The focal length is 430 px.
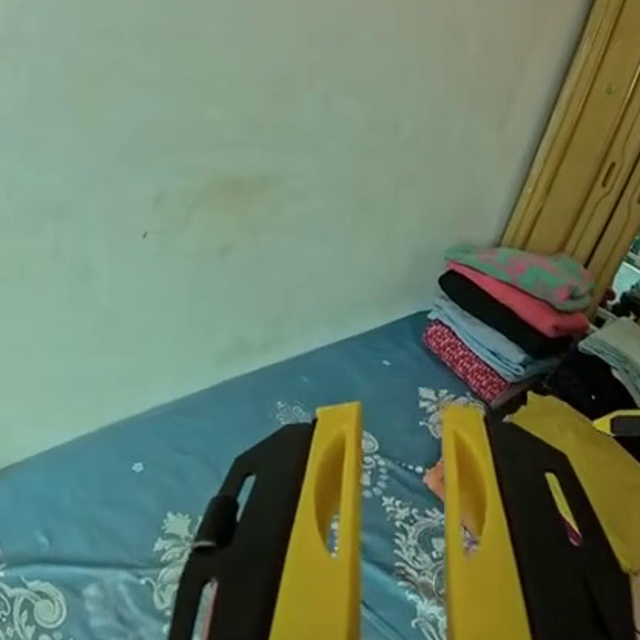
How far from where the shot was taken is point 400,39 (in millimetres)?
996

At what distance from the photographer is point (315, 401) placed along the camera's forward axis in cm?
120.7

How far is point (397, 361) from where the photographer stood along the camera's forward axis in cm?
148.3

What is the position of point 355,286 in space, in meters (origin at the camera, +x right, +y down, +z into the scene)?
(0.114, -0.113, 1.438)

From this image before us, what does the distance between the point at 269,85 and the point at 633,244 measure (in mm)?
1414

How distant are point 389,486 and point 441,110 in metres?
1.09

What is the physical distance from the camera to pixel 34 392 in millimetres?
885

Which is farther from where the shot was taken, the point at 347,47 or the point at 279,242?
the point at 279,242

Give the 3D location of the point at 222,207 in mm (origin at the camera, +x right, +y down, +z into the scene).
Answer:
(-225, -261, 998)

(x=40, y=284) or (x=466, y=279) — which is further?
(x=466, y=279)

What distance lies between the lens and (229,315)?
1.18 metres

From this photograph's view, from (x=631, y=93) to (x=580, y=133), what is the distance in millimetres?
260

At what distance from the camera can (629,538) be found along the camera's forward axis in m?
0.70

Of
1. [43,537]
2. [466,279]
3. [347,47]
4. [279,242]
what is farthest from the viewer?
[466,279]

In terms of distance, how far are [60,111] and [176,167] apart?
0.27 m

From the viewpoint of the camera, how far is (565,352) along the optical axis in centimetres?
132.0

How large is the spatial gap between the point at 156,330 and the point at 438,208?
39.56 inches

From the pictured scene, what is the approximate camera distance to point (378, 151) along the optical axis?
1.19m

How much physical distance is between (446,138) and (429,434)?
927mm

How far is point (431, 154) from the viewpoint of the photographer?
4.294 feet

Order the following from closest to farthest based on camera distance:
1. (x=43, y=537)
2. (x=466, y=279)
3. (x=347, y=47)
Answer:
(x=43, y=537) < (x=347, y=47) < (x=466, y=279)

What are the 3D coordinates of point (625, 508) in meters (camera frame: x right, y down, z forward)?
(0.704, 0.409, 0.769)

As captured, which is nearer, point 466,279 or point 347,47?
point 347,47
